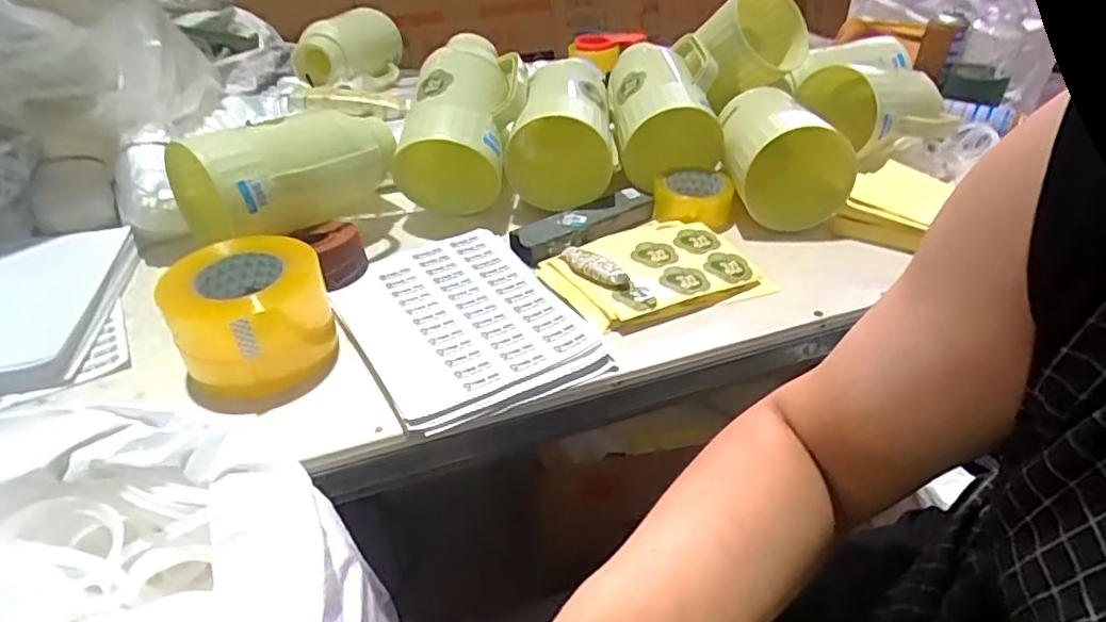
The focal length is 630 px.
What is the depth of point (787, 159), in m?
0.778
